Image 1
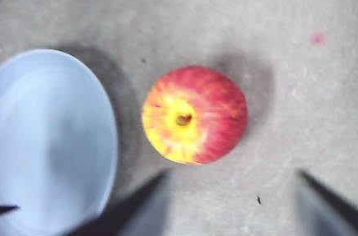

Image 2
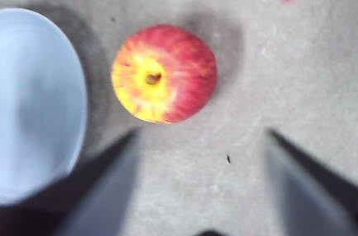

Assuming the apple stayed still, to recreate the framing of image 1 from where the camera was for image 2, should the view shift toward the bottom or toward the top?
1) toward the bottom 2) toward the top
2) toward the top

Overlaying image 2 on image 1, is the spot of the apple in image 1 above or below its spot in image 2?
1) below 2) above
1) below

